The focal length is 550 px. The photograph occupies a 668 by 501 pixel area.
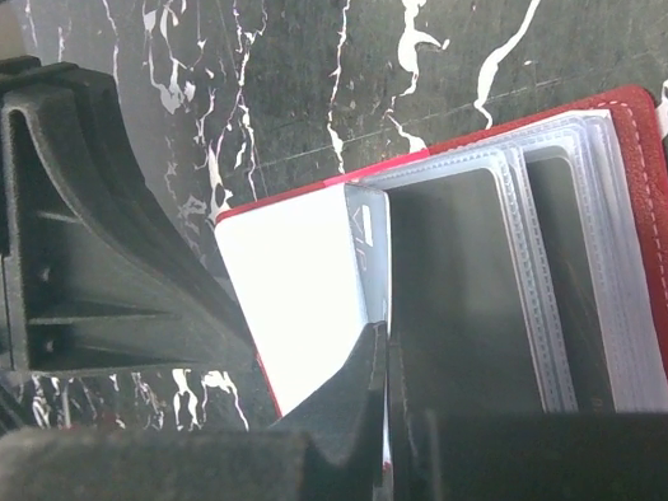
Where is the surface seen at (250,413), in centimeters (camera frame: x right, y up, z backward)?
(-3.7, -7.4, -25.5)

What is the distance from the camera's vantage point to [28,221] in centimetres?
18.3

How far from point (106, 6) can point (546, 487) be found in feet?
0.886

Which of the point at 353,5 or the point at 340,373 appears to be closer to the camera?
the point at 340,373

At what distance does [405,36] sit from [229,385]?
0.579 ft

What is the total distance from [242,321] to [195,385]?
0.262 feet

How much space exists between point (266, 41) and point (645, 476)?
182mm

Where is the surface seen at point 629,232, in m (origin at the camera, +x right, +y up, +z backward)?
(0.060, 0.004, -0.106)

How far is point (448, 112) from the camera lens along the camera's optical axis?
5.78 inches

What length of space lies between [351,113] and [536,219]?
7.9 cm

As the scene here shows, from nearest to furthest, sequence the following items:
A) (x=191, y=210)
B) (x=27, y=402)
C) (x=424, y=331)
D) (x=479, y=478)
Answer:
(x=479, y=478) → (x=424, y=331) → (x=191, y=210) → (x=27, y=402)

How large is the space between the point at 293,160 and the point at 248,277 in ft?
0.142

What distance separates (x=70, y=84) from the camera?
0.629ft

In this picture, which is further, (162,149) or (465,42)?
(162,149)

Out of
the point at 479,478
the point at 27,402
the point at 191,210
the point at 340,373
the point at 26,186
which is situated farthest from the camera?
the point at 27,402

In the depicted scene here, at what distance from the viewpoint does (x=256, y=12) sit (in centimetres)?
18.7

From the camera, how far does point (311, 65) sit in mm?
176

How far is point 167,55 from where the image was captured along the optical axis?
0.743 ft

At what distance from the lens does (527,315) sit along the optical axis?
112 mm

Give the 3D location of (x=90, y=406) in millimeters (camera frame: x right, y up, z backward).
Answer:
(-163, -105, -389)

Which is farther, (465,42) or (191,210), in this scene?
(191,210)

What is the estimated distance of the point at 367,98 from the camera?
16.4cm

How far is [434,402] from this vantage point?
0.086 m
